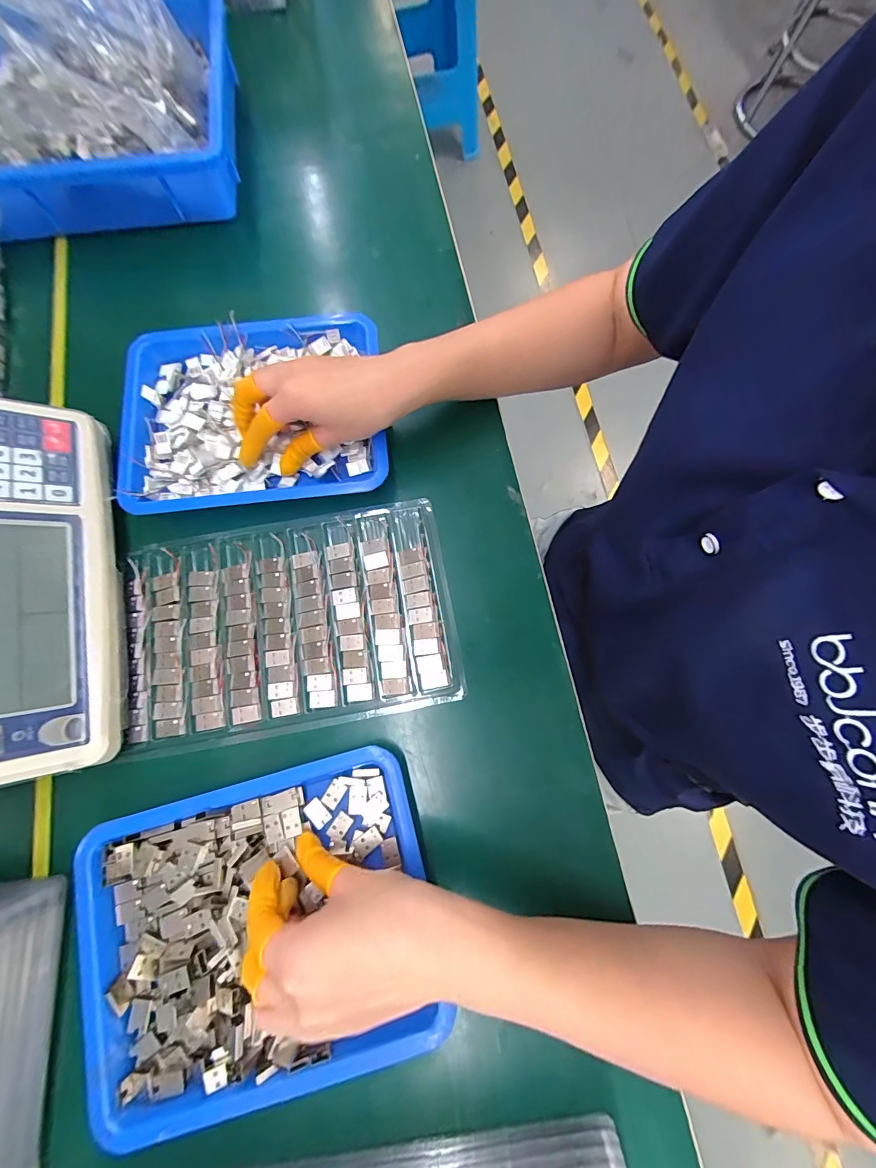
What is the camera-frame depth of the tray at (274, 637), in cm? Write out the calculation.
Edge pixels: (128, 654), (450, 599)
True span parallel to the image plane: about 25.3 cm
Span in the image = sqrt((450 - 128)^2 + (654 - 599)^2) = 327 px
Focal length: about 420 px
Distance = focal length * true span / span in the image = 420 * 25.3 / 327 = 32.5 cm
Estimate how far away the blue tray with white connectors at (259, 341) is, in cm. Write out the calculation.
Edge pixels: (117, 447), (388, 447)
True span parallel to the image plane: about 23.2 cm
Span in the image = 388 - 117 = 271 px
Distance = focal length * true span / span in the image = 420 * 23.2 / 271 = 36.0 cm
